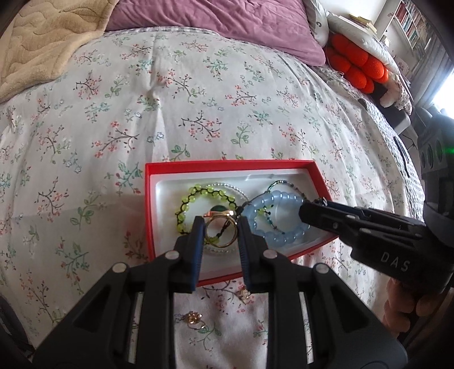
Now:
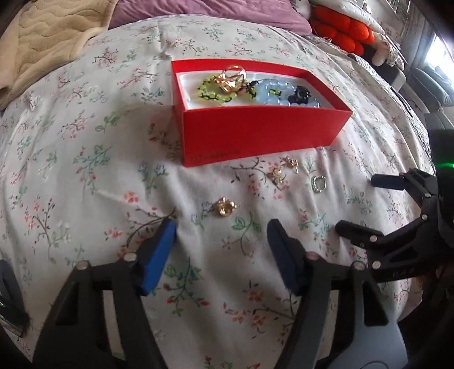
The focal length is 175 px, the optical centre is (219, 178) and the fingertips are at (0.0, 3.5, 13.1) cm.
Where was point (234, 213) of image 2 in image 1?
[200, 322]
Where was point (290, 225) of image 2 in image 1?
[246, 333]
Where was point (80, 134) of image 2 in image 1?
[56, 220]
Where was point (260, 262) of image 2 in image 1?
[216, 355]
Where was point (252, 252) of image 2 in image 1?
[212, 348]
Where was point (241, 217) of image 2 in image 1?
[207, 325]
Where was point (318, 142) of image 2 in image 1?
[297, 253]
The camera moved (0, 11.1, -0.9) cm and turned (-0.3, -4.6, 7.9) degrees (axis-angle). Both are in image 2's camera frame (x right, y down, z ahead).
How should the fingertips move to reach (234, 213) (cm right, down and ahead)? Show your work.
Same point in image 1: (200, 322)
Lens distortion: too large to triangulate
Depth ≈ 13.2 cm
Right of the camera = (x - centre x) · depth / focal length = (234 - 219) · 13.2 / 175 = 1.1 cm
Down from the camera = (y - centre y) · depth / focal length = (213 - 178) · 13.2 / 175 = 2.6 cm
From the fingertips = (right, down, depth) - fingertips = (1.1, 2.6, 13.2) - (0.0, 3.5, 13.1) = (1.1, -0.9, 0.1) cm
Would closing now pinch that exact spot? yes
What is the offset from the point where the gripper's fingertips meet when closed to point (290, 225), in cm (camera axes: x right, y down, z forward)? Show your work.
Same point in image 1: (246, 333)
Lens distortion: too large to triangulate
Depth ≈ 13.0 cm
Right of the camera ≈ 5.8 cm
Down from the camera ≈ 3.8 cm
From the fingertips = (right, down, depth) - fingertips = (5.8, 3.8, 13.0) - (0.0, 3.5, 13.1) = (5.8, 0.3, -0.1) cm
Would closing now pinch that exact spot? no
